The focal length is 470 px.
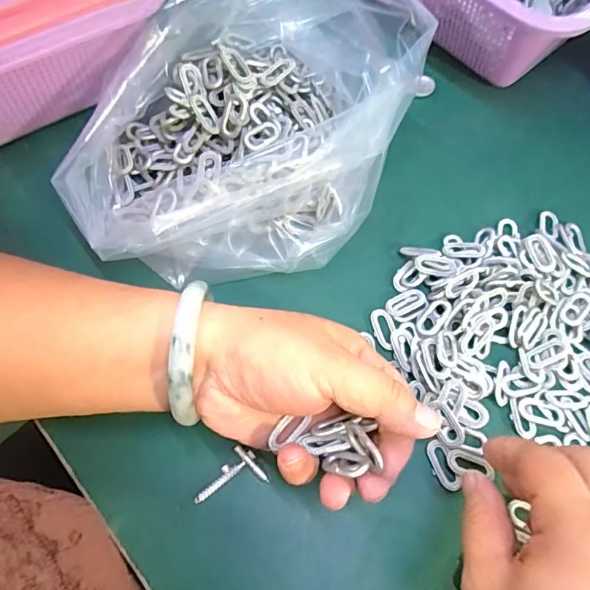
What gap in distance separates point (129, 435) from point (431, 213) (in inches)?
9.56

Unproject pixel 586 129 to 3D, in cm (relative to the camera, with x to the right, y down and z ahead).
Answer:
(23.3, -13.2, 37.7)

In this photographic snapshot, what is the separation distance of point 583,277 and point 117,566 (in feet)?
1.052

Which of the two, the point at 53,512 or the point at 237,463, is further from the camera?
the point at 237,463

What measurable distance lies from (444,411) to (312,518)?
9.4 centimetres

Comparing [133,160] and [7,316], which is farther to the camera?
[133,160]

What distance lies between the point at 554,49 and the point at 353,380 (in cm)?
37.7

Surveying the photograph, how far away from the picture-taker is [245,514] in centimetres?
24.6

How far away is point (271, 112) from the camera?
0.313 m

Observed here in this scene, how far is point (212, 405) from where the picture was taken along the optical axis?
209mm

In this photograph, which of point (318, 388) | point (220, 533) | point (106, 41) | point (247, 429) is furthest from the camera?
point (106, 41)

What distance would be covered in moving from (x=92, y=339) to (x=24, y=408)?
0.054 metres

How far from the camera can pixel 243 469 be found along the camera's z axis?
253mm

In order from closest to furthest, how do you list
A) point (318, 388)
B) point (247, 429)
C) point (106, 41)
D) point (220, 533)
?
point (318, 388)
point (247, 429)
point (220, 533)
point (106, 41)

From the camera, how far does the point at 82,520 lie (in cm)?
22.4

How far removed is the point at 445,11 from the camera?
0.364 metres

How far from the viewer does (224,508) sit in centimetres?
24.6

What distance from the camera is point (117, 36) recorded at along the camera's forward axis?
0.979 ft

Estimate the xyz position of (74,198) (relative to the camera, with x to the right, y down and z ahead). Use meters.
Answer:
(-0.129, -0.057, 0.276)

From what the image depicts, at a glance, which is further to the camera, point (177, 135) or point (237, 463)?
point (177, 135)

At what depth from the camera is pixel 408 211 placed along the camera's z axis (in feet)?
1.091

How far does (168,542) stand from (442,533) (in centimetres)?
14.1

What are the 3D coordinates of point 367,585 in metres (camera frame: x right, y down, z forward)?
(0.036, 0.145, 0.236)
